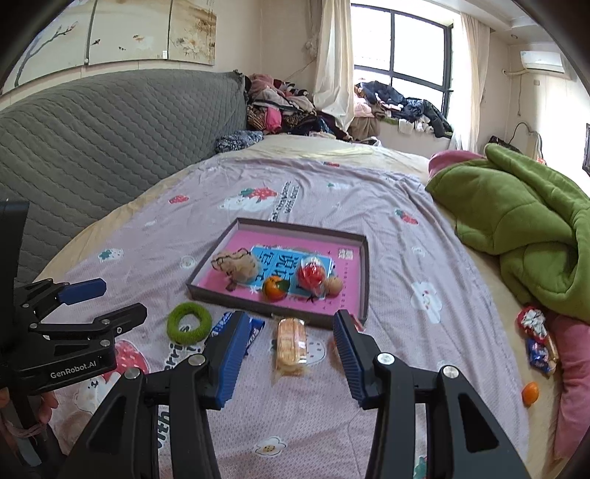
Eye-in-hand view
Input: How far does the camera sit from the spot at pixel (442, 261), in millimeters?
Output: roughly 444 mm
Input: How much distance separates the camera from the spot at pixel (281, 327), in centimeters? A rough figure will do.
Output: roughly 30 cm
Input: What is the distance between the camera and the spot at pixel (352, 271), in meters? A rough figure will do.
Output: roughly 0.42 m
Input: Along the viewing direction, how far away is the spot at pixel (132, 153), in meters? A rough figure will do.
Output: roughly 0.67 m
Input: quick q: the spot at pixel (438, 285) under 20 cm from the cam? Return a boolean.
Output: false
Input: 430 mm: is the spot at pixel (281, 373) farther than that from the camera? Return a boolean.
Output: false
